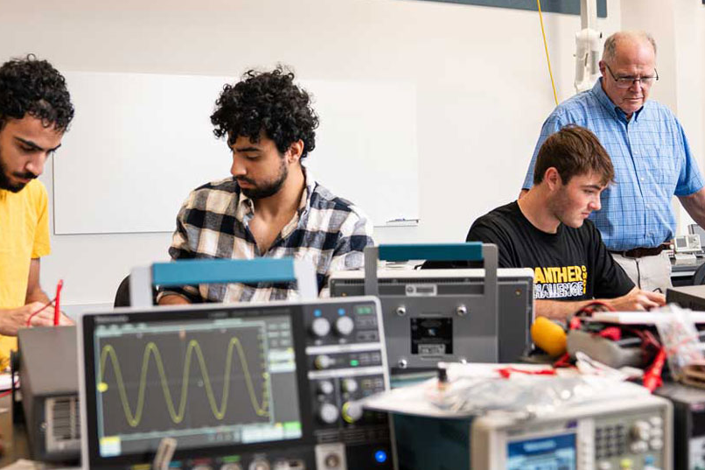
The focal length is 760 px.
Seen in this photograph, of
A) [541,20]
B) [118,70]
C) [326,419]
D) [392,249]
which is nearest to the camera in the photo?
[326,419]

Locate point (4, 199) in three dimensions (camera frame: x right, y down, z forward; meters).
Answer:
(-0.98, -0.10, 2.13)

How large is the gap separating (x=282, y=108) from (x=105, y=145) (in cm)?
234

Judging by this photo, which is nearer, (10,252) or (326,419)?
(326,419)

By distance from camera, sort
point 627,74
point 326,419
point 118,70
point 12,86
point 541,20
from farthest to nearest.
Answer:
1. point 541,20
2. point 118,70
3. point 627,74
4. point 12,86
5. point 326,419

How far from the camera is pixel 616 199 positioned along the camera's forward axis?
295 centimetres

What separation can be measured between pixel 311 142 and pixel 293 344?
1.28 metres

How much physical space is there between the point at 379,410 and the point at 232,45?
374 centimetres

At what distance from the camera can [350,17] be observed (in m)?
4.62

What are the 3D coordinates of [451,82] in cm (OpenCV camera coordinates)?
(63, -97, 485)

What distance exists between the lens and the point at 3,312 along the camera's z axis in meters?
1.82

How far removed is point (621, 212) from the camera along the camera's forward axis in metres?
2.96

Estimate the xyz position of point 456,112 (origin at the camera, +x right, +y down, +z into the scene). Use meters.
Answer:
(0.66, -0.78, 4.85)

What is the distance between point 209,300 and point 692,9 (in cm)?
439

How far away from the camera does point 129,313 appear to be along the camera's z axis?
0.94 meters

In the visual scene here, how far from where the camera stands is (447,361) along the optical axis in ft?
4.32

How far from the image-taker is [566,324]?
1.18 meters

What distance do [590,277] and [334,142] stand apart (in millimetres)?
2428

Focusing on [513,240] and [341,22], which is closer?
[513,240]

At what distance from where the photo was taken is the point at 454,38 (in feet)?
15.9

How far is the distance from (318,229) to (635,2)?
4233 mm

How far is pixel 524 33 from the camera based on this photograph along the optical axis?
504cm

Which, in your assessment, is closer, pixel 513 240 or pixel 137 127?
pixel 513 240
